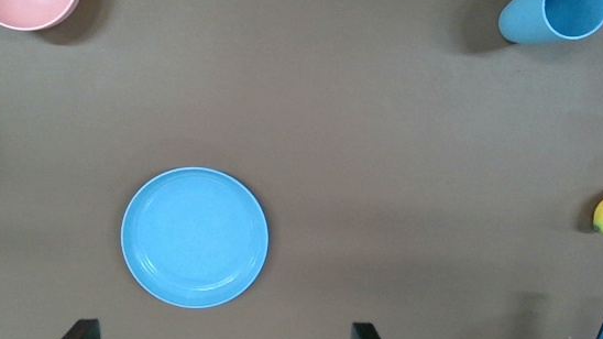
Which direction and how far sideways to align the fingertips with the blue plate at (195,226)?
Approximately 7.3 cm left.

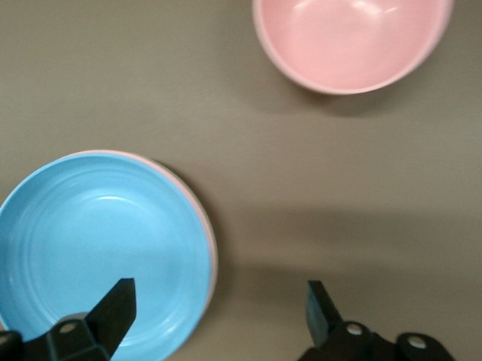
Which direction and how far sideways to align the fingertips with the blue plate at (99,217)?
Approximately 12.7 cm left.

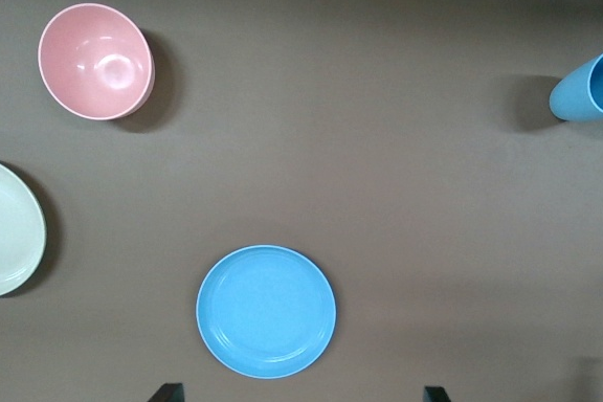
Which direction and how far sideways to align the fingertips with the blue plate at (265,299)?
Approximately 8.7 cm left.

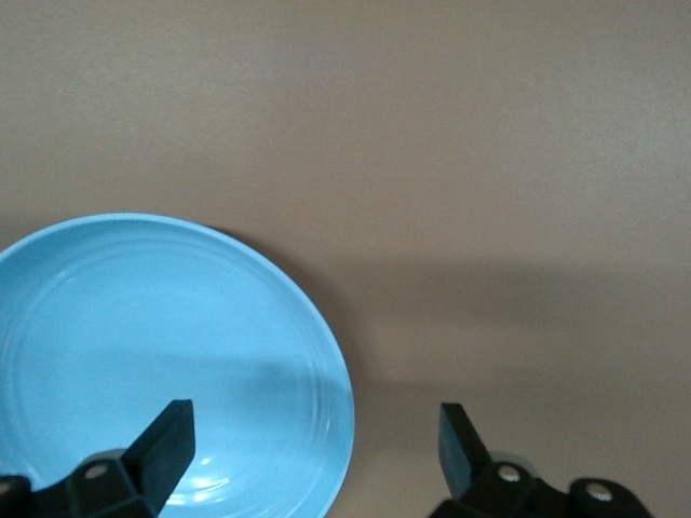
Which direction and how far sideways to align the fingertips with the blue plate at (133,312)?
Approximately 9.8 cm left.

